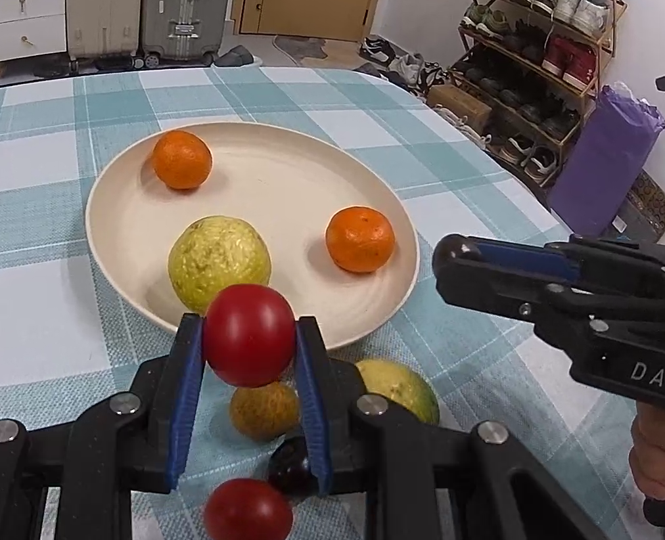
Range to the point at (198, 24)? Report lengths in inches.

69

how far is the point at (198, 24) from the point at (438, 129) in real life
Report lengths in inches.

71

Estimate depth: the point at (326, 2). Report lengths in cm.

277

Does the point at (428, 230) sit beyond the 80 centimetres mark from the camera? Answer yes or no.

No

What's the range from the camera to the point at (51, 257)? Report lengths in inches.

9

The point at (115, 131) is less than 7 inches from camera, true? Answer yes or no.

No

